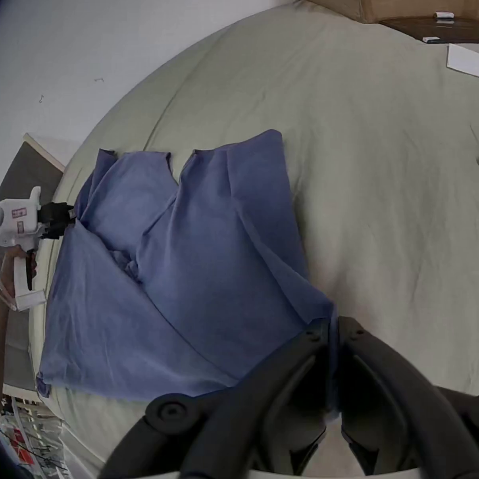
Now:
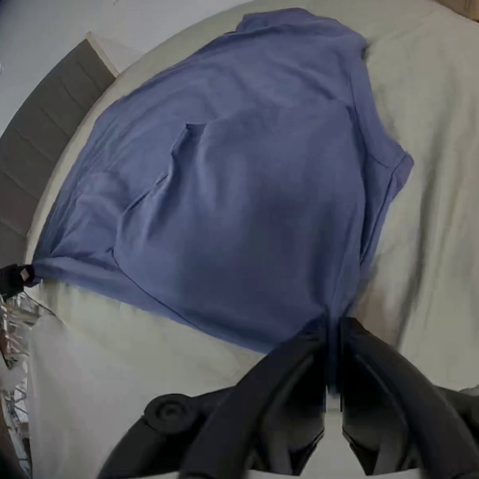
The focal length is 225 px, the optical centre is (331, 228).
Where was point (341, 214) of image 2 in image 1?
hidden
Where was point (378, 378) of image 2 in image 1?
on the gripper
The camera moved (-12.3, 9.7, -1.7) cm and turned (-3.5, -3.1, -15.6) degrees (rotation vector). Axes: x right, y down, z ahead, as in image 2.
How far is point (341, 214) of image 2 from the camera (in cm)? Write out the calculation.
In image 1: hidden, so can't triangulate
Estimated depth: about 14.0 cm
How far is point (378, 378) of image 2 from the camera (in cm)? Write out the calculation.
In image 1: it moves with the camera, so can't triangulate
Estimated depth: about 6.2 cm
